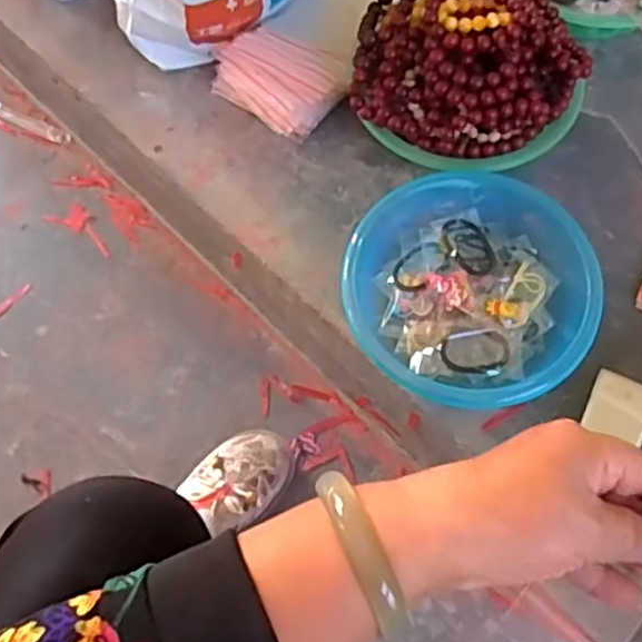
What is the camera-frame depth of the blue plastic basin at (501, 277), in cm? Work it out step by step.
Opposite edges: (339, 291), (603, 291)
True size parallel to the image plane ≈ 24.9 cm
Size in pixels = 603 − 339 = 264 px
Focal length ≈ 710 px
Depth = focal length × true size ÷ size in pixels = 710 × 24.9 ÷ 264 = 67.0 cm
